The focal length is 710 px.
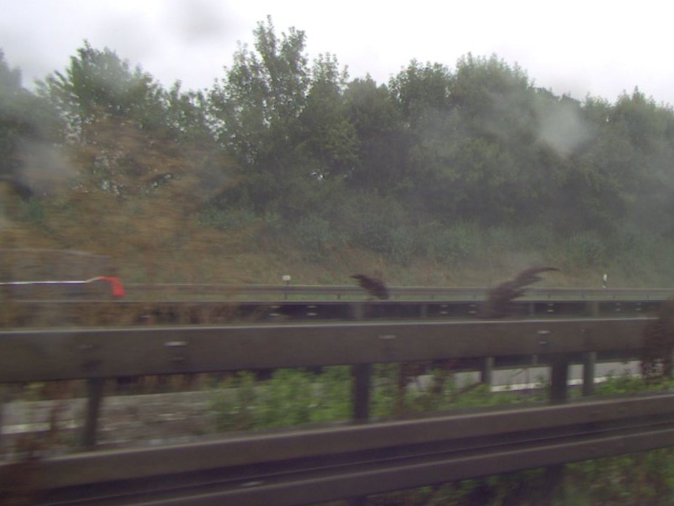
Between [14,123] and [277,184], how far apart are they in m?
10.7

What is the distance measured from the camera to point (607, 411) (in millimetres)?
3818

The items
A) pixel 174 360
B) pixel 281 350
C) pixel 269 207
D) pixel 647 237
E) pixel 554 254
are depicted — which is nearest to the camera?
pixel 174 360

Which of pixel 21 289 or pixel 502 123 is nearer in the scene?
pixel 21 289

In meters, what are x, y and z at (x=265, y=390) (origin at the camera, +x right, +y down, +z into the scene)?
(-0.44, 0.83, 4.48)

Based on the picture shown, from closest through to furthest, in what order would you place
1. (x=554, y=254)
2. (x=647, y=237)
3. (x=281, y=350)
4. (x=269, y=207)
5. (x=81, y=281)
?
(x=281, y=350)
(x=81, y=281)
(x=269, y=207)
(x=554, y=254)
(x=647, y=237)

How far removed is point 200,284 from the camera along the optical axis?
3791 mm

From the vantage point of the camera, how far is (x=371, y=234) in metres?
32.0

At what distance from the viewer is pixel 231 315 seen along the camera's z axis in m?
3.53

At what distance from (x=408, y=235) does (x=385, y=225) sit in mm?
1121

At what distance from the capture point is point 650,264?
38.8 m

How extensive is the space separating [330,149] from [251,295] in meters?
30.6

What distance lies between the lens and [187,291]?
13.7ft

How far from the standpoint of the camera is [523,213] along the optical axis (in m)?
38.5

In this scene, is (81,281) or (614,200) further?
(614,200)

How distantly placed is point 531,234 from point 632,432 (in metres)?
33.5

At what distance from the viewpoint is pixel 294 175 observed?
3136 cm

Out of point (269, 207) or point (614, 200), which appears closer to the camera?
point (269, 207)

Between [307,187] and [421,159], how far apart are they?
6590 millimetres

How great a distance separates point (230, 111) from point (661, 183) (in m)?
29.4

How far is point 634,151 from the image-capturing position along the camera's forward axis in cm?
4109

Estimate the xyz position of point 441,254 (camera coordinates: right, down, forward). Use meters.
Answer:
(4.89, 0.10, 32.92)

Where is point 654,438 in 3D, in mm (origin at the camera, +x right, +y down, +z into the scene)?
(1826, 1021, 3926)
